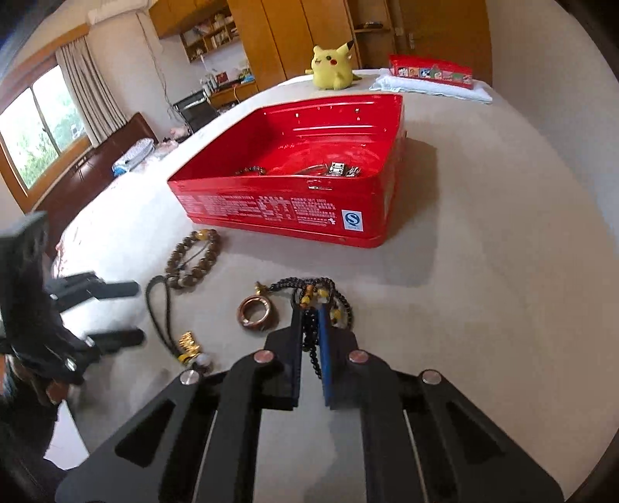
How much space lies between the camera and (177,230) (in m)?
0.276

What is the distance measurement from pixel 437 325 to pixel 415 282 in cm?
3.6

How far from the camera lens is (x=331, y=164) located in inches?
10.42

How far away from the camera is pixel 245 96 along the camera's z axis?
212.6 centimetres

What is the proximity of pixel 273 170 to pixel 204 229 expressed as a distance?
12.8 cm

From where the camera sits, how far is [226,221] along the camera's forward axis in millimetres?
241

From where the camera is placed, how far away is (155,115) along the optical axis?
6.721ft

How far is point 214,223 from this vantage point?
0.257m

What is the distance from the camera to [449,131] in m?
0.301

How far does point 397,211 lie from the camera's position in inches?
8.19

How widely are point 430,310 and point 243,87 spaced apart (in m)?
2.779

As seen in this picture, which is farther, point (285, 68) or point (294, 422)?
point (285, 68)

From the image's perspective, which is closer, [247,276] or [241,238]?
[247,276]

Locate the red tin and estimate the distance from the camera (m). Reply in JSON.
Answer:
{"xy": [286, 209], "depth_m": 0.192}

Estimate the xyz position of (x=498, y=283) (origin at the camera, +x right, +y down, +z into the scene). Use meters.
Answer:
(0.143, 0.023, 0.138)

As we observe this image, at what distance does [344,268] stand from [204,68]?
3703mm

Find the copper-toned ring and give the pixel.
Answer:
(257,313)

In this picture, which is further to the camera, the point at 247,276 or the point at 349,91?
the point at 349,91

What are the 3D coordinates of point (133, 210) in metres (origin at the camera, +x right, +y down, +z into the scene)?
(-0.361, -0.089, 0.379)
